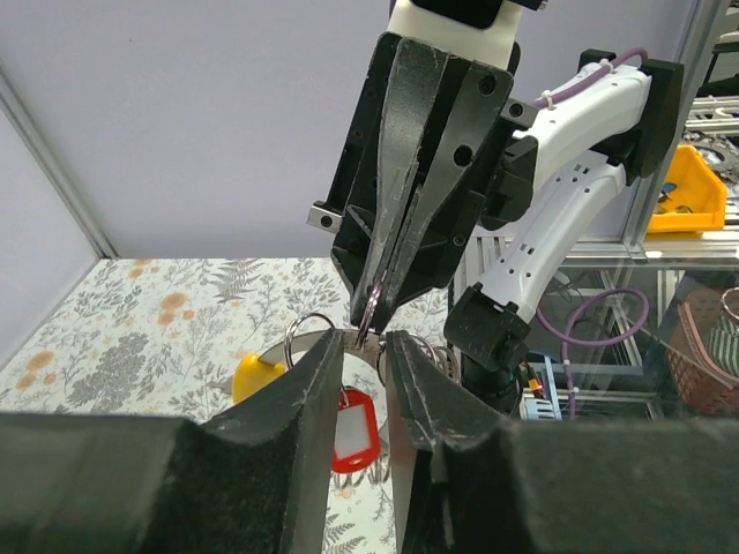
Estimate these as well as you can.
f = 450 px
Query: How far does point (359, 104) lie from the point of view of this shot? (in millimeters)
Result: 200 mm
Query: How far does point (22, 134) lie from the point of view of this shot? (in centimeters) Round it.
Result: 77 cm
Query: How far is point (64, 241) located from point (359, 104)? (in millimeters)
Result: 889 mm
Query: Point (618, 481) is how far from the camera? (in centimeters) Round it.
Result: 3 cm
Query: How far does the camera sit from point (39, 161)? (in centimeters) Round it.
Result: 81 cm
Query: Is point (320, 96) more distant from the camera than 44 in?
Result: no
